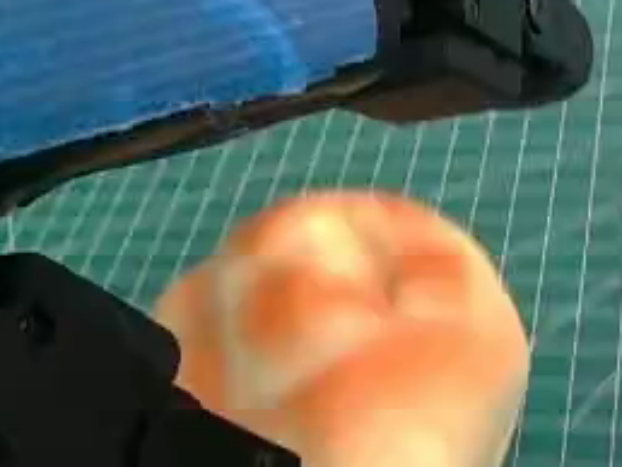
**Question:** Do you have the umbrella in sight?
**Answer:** No.

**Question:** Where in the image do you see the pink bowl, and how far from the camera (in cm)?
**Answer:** This photo doesn't show any pink bowl.

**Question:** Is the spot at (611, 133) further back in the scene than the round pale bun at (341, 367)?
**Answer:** Yes.

